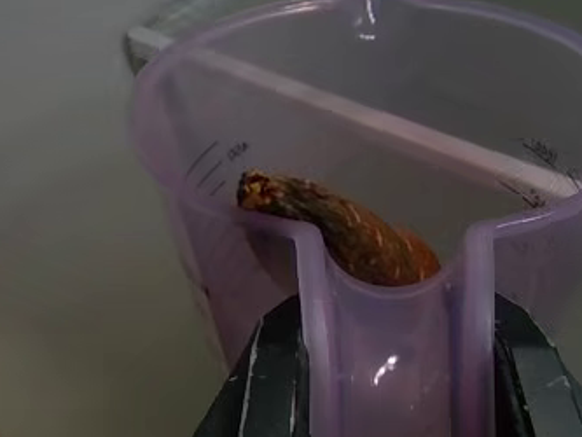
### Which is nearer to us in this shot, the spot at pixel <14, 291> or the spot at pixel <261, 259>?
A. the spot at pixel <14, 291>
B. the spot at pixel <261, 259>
B.

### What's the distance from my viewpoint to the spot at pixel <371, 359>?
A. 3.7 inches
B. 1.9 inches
A.

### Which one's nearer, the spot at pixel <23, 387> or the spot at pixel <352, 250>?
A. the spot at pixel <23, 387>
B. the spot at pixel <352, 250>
B.

